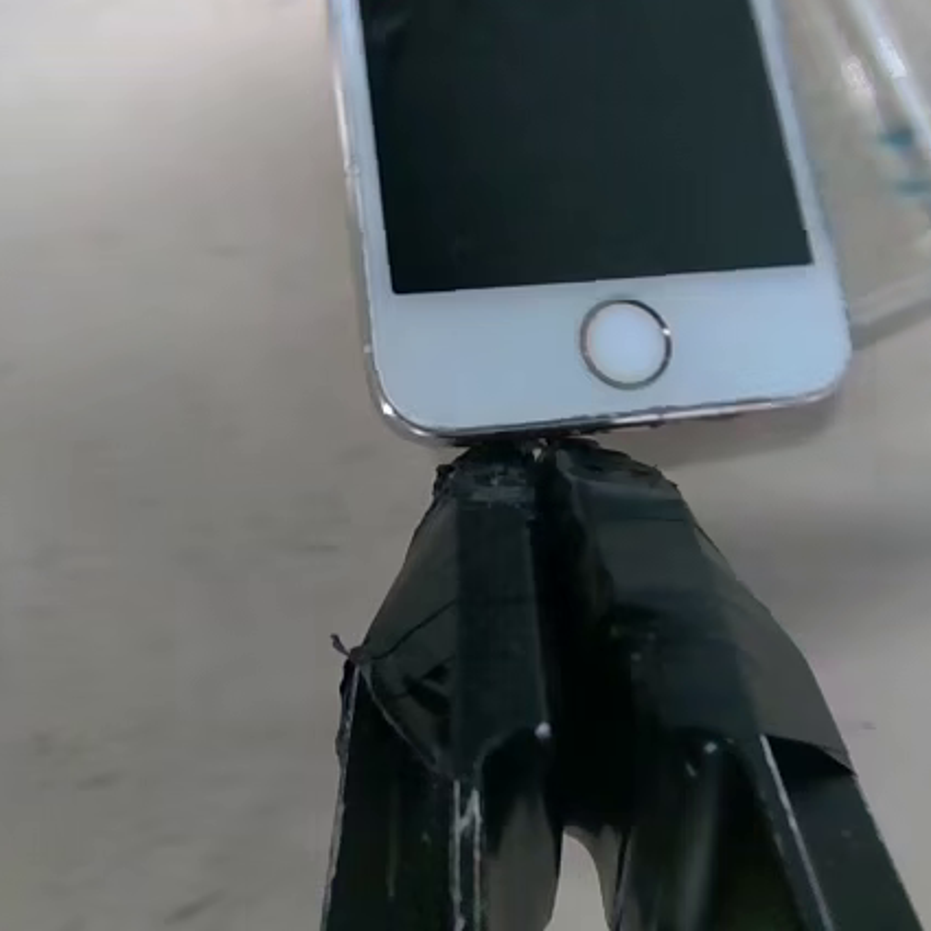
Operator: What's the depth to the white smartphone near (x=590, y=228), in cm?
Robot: It's about 10.2 cm away.
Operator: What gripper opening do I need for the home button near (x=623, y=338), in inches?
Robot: The home button near (x=623, y=338): about 0.4 in.
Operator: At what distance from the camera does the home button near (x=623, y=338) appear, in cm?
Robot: Around 10.1 cm.
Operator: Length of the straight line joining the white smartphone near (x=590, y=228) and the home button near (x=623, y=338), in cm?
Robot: About 1.4 cm, straight-line.
